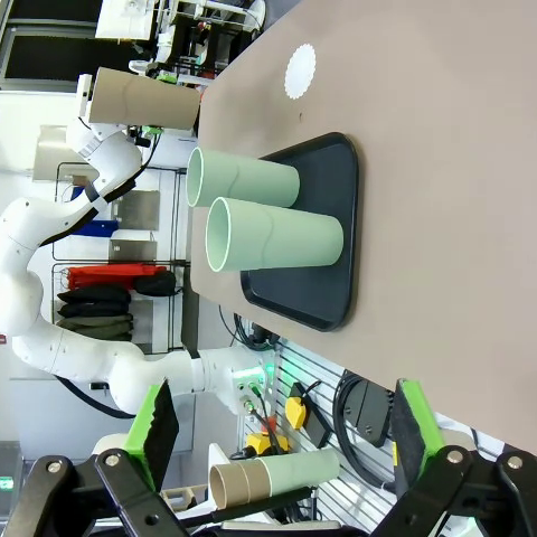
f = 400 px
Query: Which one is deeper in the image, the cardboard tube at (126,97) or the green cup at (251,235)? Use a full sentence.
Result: Seen from the camera, of the green cup at (251,235) and the cardboard tube at (126,97) the further one is the cardboard tube.
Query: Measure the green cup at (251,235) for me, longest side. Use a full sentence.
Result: The overall length of the green cup at (251,235) works out to 0.172 m.
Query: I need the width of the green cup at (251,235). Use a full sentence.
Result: The real-world width of the green cup at (251,235) is close to 0.070 m.
